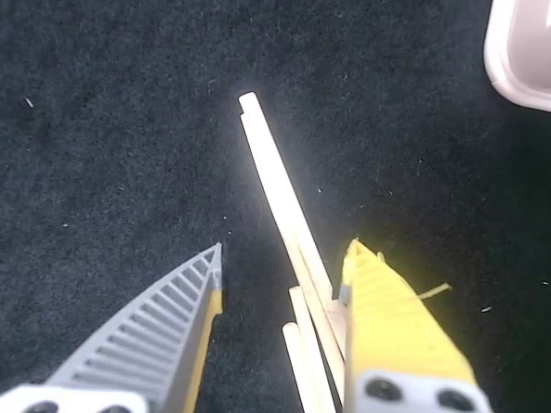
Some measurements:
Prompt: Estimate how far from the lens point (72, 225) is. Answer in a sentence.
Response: The distance from the camera to point (72, 225) is 6.0 inches.

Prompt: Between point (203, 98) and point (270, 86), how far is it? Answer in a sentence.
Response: The direct distance between point (270, 86) and point (203, 98) works out to 1.0 inches.

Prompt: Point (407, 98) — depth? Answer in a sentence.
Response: In camera coordinates, point (407, 98) has a depth of 6.1 inches.

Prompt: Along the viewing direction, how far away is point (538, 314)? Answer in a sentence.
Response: Point (538, 314) lies at roughly 6.4 inches from the camera.

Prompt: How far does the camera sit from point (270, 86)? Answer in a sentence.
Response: The depth at point (270, 86) is 6.0 inches.

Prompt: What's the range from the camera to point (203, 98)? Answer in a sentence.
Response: In camera coordinates, point (203, 98) has a depth of 5.9 inches.

